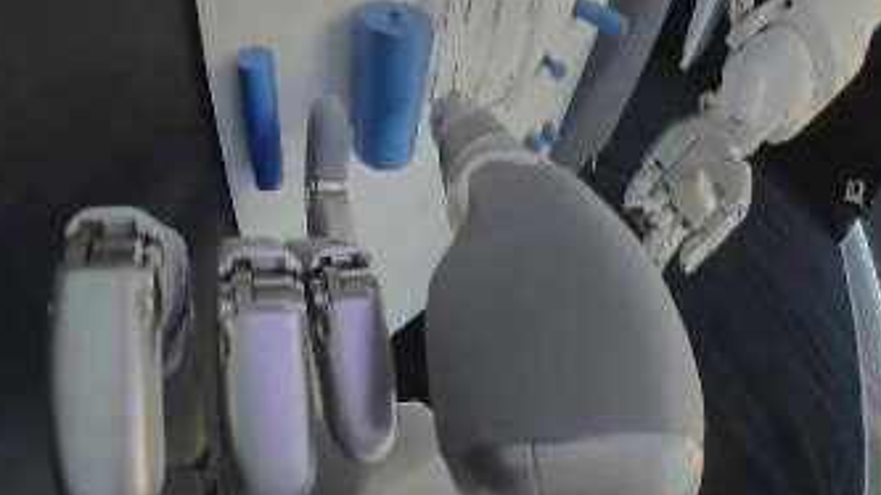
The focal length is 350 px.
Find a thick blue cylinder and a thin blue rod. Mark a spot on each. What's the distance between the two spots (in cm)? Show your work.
Thick blue cylinder: at (390, 83), depth ≈ 14.1 cm
Thin blue rod: at (263, 115), depth ≈ 12.3 cm
Offset in the image plane ≈ 4.8 cm
Depth offset = 14.1 - 12.3 = 1.8 cm
Distance = √(offset in the image plane² + depth offset²) = √(4.8² + 1.8²) = 5.1 cm
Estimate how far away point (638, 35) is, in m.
0.466
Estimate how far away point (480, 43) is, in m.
0.192
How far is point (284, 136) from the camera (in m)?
0.157
